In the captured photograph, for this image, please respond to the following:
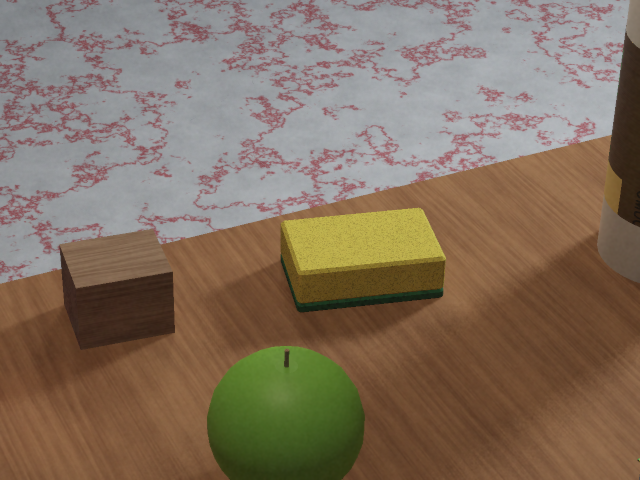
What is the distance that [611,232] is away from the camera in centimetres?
105.1

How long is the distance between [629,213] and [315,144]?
1693mm

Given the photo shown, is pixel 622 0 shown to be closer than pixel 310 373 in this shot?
No

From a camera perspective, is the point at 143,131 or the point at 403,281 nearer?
the point at 403,281

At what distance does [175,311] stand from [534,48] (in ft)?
6.838

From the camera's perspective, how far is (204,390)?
3.119 feet

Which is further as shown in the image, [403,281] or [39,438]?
[403,281]

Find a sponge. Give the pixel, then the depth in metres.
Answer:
(361, 259), 1.010 metres

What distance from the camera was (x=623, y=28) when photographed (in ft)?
10.106

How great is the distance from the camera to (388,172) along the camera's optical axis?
2637mm

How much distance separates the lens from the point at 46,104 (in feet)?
9.183

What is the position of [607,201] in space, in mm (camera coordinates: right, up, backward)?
(181, 24, -1051)

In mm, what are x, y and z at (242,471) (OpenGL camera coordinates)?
(-39, -117, -841)

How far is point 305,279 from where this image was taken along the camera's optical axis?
1001 millimetres

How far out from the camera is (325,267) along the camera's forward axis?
100.3 centimetres

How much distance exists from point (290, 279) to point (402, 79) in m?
1.901

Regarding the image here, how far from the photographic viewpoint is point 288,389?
0.836 metres

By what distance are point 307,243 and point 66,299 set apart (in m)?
0.150
